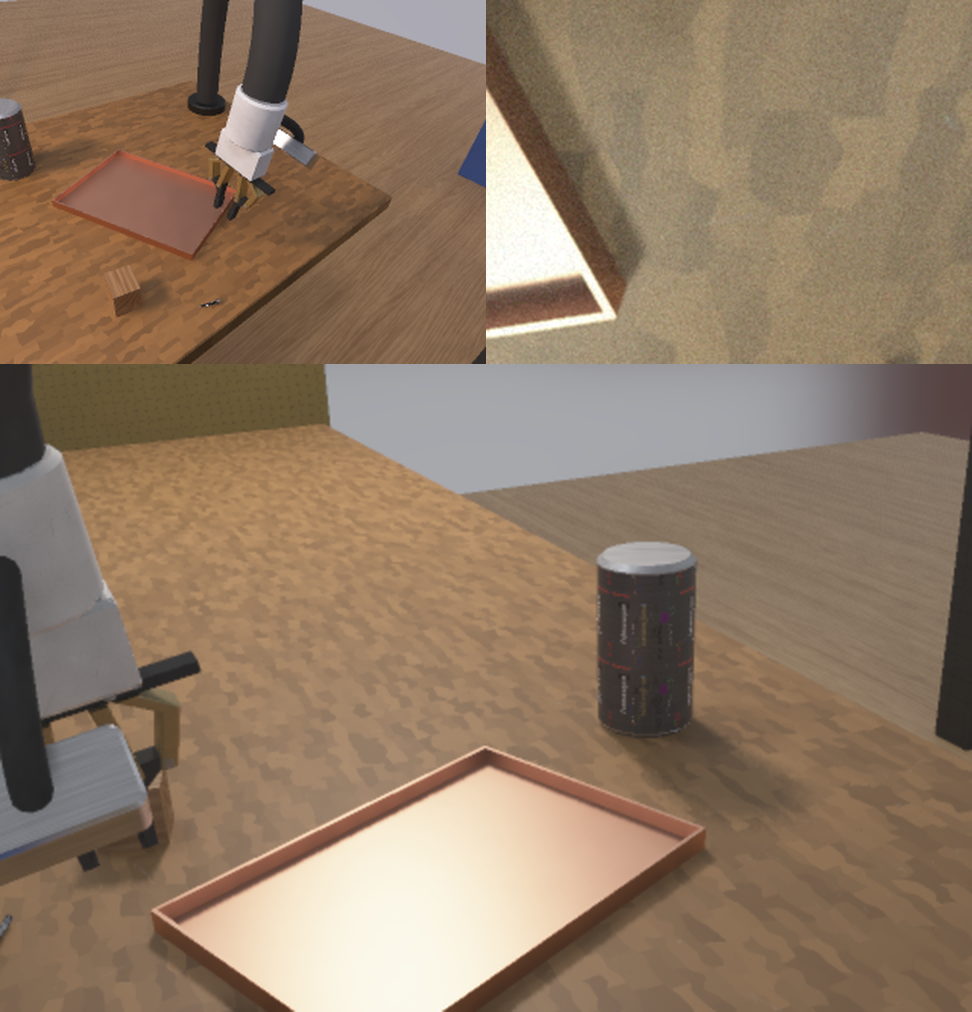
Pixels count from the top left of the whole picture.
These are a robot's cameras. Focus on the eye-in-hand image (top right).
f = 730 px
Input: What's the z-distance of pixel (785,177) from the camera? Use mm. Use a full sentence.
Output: Along the camera's viewing axis, pixel (785,177) is 170 mm out.
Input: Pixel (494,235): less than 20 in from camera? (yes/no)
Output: yes
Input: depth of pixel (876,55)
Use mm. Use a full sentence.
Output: Measured from the camera, pixel (876,55) is 151 mm away.
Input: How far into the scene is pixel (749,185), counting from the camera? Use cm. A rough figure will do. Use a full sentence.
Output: The depth of pixel (749,185) is 17 cm.
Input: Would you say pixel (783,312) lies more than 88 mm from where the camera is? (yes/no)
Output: yes
